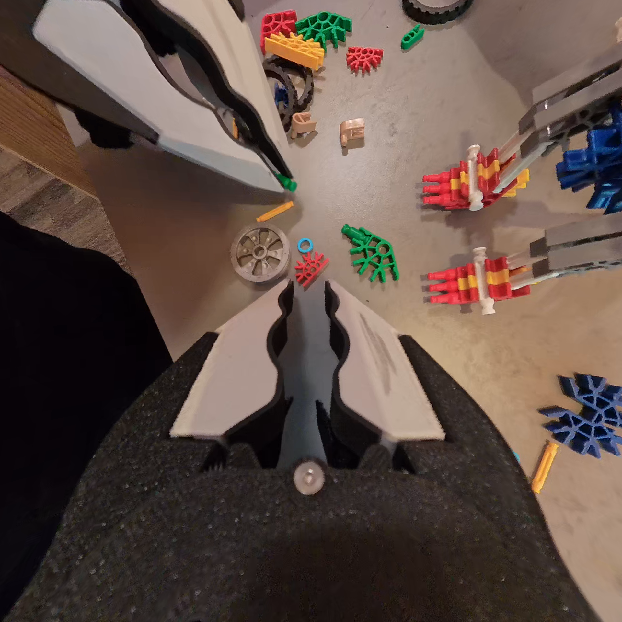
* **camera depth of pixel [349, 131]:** 0.161m
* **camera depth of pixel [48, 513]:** 0.143m
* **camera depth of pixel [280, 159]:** 0.140m
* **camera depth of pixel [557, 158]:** 0.144m
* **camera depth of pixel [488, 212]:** 0.148m
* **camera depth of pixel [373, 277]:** 0.148m
